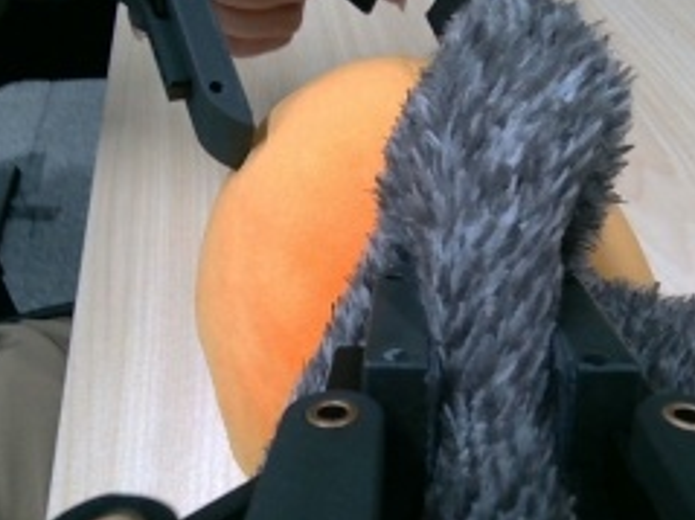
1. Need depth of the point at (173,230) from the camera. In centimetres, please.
approx. 28.6 centimetres
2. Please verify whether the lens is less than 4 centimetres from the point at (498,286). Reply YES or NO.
NO
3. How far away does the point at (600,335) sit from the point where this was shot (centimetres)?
approx. 7.4 centimetres
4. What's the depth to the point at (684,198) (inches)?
approx. 10.1 inches
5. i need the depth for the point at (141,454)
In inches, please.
approx. 8.5 inches
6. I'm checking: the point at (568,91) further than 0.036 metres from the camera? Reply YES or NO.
YES
